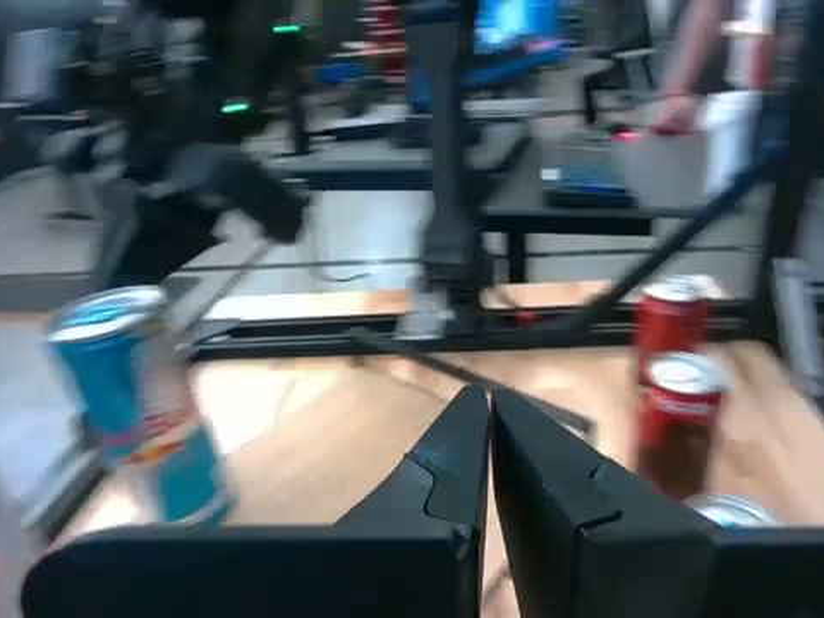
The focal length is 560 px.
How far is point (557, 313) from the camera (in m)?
0.739
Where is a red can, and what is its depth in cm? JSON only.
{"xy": [675, 302], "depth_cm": 53.9}
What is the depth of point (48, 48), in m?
0.242
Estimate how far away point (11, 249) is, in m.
3.680
